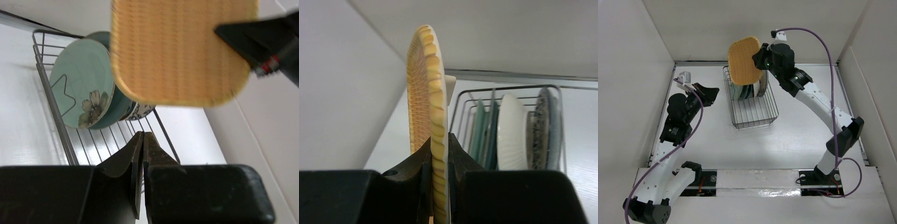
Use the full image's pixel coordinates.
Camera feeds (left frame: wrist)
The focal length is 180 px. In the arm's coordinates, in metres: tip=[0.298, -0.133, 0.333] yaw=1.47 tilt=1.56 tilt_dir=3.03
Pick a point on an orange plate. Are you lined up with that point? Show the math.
Orange plate: at (180, 49)
Going straight down, the gripper lands at: (48, 203)
Offset right in the picture: about 0.047 m
Offset up in the picture: about 0.150 m
Picture right, in the arm's axes = (cos(yaw), sin(yaw)) = (cos(1.47), sin(1.47)) = (0.101, 0.995)
Picture up, in the arm's axes = (-sin(yaw), cos(yaw)) = (-0.995, 0.101)
Move = offset right * picture right + offset up * picture up = 0.047 * (0.101, 0.995) + 0.150 * (-0.995, 0.101) = (-0.145, 0.062) m
New position = tip + move = (0.298, -0.133) + (-0.145, 0.062) = (0.153, -0.071) m
Distance to move = sqrt((-0.145)^2 + 0.062^2) = 0.158 m
Lined up (within 0.02 m)? 0.158 >= 0.02, so no
